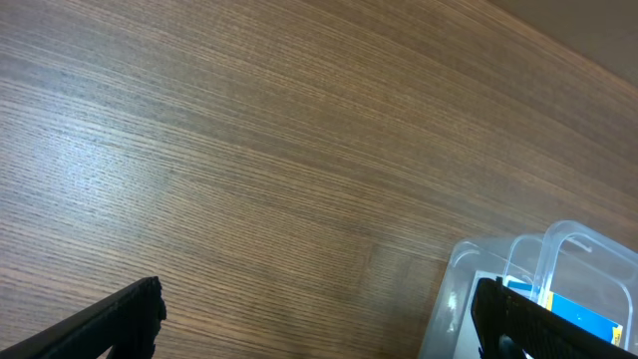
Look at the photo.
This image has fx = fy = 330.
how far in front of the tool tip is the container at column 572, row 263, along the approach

approximately 0.106 metres

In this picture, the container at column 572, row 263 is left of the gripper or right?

right

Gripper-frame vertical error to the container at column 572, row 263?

down 0.079 metres

